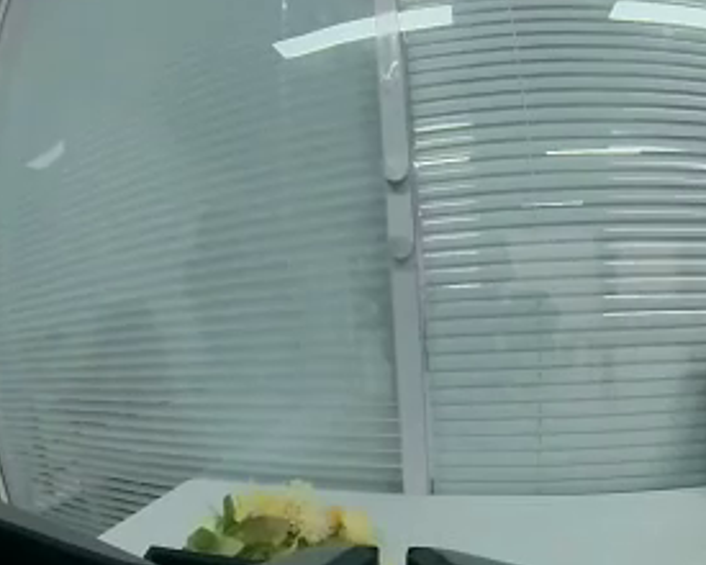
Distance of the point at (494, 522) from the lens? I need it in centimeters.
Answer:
Looks like 38.1cm.
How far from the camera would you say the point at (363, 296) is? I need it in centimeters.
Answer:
52.0cm.
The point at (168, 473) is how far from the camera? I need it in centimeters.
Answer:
It's roughly 61.4cm from the lens.
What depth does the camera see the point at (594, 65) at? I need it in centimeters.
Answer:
Depth: 45.1cm.
